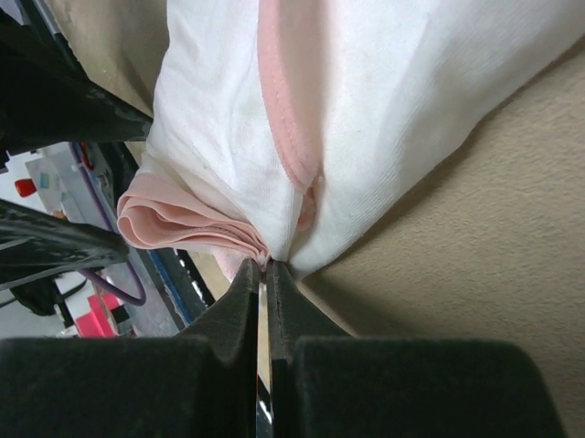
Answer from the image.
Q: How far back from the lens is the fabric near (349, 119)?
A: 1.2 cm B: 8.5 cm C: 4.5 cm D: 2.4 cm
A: B: 8.5 cm
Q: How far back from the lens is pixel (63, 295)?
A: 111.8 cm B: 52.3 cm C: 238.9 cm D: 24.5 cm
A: C: 238.9 cm
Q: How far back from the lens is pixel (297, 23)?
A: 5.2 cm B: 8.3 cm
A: B: 8.3 cm
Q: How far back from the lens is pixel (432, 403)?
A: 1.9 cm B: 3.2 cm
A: B: 3.2 cm
